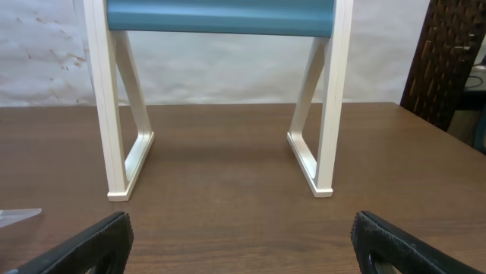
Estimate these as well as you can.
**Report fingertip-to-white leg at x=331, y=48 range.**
~10.7 inches.

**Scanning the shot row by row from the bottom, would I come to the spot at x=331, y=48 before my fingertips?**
No.

